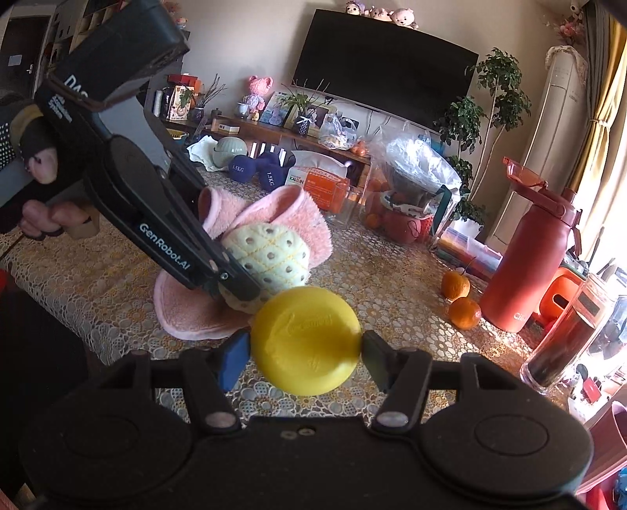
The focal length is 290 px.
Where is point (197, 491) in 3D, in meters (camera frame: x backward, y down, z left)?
(-0.035, 0.037, 0.018)

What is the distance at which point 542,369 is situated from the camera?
0.903ft

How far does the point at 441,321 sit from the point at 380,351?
31.7 centimetres

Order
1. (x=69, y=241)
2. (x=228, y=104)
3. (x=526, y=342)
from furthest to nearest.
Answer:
(x=228, y=104) → (x=526, y=342) → (x=69, y=241)

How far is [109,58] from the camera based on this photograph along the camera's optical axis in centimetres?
7.8

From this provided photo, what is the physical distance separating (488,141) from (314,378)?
191.6 cm

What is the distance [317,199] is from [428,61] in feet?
5.378

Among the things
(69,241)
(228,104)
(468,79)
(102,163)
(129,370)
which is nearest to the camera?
(129,370)

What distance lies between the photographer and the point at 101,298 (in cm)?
23.5

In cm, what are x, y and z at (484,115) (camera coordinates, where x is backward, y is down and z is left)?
(-138.0, -93.6, -109.5)

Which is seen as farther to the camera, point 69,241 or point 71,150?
point 69,241

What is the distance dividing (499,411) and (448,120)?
6.178 feet

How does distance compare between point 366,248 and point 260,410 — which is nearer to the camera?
point 260,410

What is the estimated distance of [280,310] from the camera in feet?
0.453

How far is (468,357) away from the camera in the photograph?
8.3cm

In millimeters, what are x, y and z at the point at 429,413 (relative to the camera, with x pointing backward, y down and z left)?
(-232, 136, -114)

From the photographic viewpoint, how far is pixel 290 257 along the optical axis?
0.214 meters

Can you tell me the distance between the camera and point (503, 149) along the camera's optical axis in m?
1.415

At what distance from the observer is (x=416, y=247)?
1.975ft

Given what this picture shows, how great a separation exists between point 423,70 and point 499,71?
0.517 meters

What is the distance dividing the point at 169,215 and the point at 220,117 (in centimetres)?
213.8

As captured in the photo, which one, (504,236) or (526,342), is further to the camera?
(504,236)

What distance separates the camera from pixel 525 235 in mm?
369
